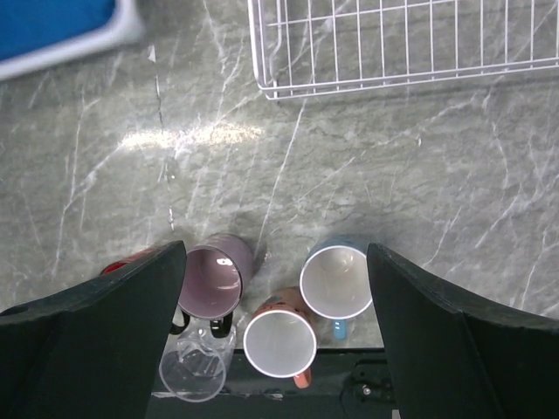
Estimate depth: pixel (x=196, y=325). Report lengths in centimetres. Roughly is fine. approx. 44 centimetres
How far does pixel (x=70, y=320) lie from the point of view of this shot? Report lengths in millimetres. approx. 72 millimetres
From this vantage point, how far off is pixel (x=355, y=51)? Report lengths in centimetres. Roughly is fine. approx. 43 centimetres
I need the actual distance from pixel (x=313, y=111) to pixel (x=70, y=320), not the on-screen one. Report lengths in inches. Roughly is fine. approx. 16 inches
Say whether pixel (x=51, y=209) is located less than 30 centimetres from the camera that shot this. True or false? false
